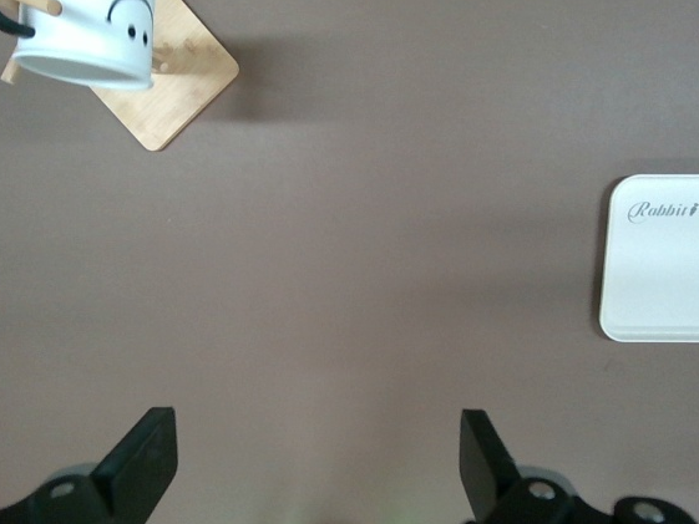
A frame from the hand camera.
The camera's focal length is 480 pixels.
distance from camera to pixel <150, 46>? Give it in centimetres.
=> 37.1 cm
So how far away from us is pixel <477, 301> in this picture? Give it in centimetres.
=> 64.8 cm
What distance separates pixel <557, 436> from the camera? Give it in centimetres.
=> 68.1 cm
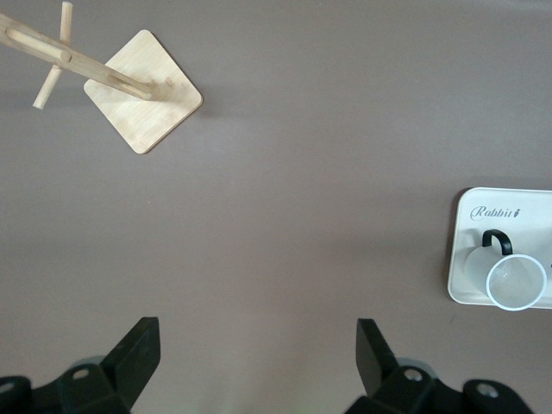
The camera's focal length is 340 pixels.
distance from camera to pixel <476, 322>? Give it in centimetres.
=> 64.1 cm
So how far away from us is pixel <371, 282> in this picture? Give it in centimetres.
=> 63.8 cm
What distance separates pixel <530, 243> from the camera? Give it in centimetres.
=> 61.2 cm
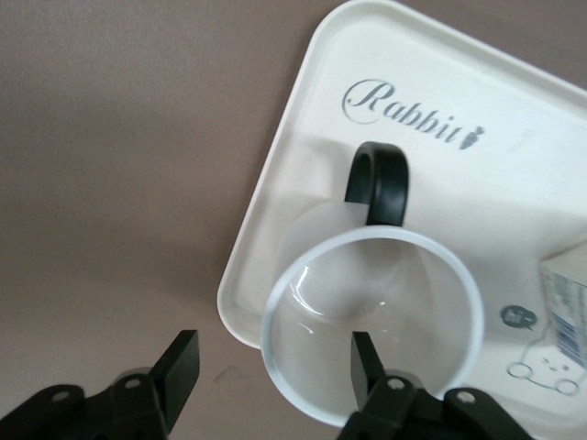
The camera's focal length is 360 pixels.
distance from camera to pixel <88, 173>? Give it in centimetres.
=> 21.6 cm
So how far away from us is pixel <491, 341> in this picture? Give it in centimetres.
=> 25.0 cm
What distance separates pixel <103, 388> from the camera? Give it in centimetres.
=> 25.4 cm
